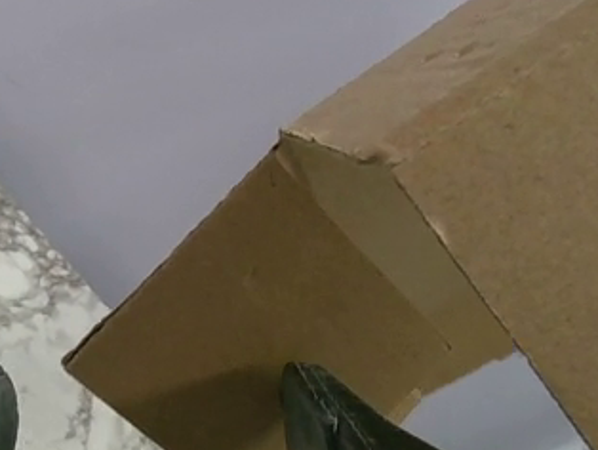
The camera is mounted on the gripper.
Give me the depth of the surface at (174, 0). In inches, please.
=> ~30.1 inches
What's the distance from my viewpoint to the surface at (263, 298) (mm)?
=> ~154 millimetres
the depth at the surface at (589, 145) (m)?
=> ~0.100 metres
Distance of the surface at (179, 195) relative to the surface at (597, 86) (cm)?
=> ~72.8 centimetres
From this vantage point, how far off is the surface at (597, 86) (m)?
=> ~0.099 metres
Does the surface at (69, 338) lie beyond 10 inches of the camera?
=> yes
